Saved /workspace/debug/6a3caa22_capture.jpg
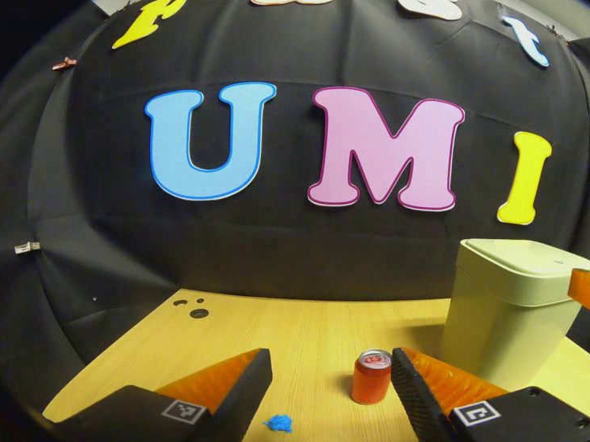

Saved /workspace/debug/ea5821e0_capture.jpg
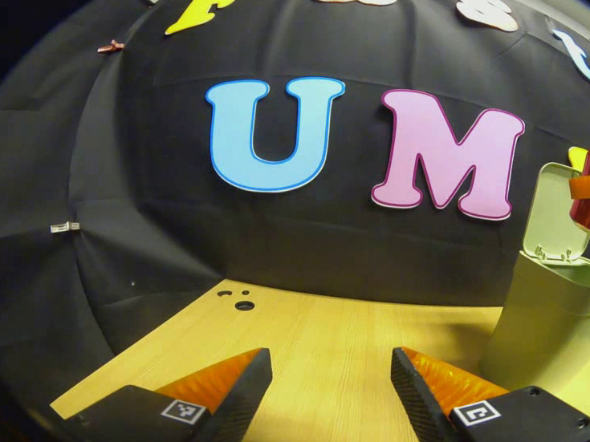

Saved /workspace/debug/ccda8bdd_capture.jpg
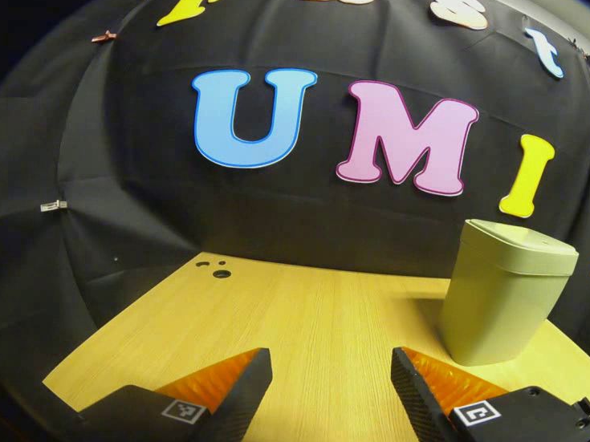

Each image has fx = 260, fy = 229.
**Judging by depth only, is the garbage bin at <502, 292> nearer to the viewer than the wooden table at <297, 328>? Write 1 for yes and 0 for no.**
1

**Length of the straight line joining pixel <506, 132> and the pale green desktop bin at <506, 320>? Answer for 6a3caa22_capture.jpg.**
About 22.2 in, straight-line.

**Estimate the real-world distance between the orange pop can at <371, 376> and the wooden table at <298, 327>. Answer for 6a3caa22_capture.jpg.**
My estimate is 11.5 in.

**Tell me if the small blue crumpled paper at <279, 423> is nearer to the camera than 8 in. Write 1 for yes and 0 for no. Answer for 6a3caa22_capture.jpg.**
0

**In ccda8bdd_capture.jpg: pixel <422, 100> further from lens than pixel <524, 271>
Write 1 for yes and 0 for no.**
1

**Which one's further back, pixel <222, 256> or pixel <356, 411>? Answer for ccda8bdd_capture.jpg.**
The farther one is pixel <222, 256>.

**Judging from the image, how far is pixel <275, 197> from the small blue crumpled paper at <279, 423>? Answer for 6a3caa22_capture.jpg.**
I get 20.3 in.

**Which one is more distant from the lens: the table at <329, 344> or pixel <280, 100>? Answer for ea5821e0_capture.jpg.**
pixel <280, 100>

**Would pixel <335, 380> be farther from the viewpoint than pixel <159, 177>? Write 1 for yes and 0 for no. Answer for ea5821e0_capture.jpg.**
0

